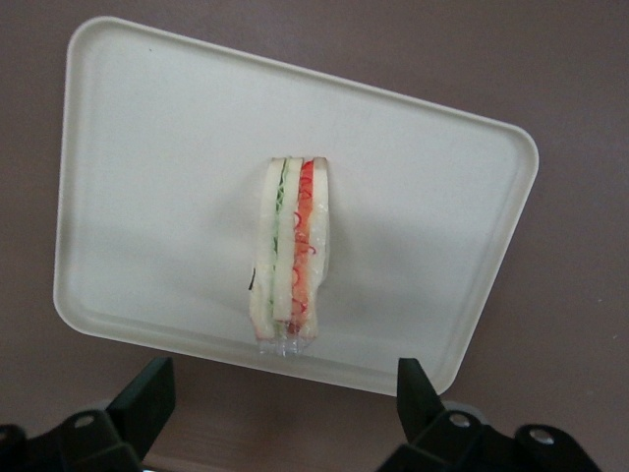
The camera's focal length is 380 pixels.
Query: Estimate the left/right move needed to align the gripper with the tray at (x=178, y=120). (Unit: inches)
Result: Left by 3.9in.
Query: wrist view, fingers at the tray, up or down?
Result: Up.
Query: Ignoring left-right and up-down, how far ahead of the fingers along the tool axis is the tray (inches)?
Result: 6.5in.
